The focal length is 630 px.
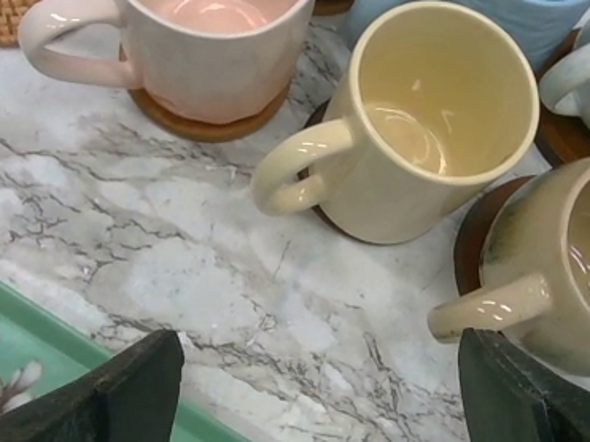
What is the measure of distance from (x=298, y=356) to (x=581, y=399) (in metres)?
0.228

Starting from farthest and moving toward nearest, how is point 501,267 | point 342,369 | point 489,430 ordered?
1. point 342,369
2. point 501,267
3. point 489,430

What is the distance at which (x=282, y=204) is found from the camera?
0.297m

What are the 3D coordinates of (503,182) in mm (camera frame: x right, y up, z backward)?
(122, 23, -359)

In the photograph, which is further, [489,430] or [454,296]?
[454,296]

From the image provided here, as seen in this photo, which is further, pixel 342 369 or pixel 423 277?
pixel 423 277

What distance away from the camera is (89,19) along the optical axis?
254 mm

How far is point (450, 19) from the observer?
26.4cm

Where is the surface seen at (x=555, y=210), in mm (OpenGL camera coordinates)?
(109, 4, -253)

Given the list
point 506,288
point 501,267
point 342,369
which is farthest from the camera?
point 342,369

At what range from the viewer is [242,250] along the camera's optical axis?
32.4 centimetres

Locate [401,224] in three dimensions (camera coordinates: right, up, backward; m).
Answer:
(0.051, -0.002, -0.299)

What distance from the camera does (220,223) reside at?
0.326 meters

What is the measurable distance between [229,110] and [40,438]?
0.787 feet

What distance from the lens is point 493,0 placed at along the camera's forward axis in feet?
0.935

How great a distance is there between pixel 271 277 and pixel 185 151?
7.9cm

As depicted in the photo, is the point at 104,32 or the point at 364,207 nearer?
the point at 364,207

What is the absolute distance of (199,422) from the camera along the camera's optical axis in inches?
11.22

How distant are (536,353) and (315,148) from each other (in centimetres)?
14.1

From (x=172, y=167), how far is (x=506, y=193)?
7.22 inches

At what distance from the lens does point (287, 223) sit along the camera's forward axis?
0.332 meters

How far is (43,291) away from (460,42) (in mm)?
223

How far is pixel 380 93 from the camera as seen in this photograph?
30.9 cm
